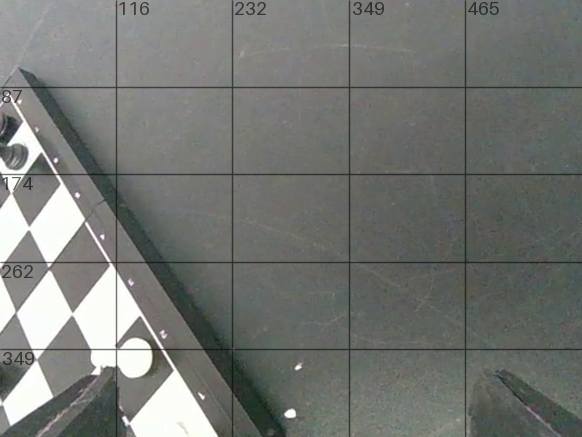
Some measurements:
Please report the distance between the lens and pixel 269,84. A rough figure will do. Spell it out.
twenty-four centimetres
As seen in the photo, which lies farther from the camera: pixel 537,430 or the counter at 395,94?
the counter at 395,94
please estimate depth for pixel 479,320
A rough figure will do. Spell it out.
seventeen centimetres
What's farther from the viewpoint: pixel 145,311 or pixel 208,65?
pixel 208,65
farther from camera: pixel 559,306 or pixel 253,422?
pixel 253,422
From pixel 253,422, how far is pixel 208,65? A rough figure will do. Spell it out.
seventeen centimetres
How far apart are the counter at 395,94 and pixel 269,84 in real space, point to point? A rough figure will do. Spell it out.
six centimetres
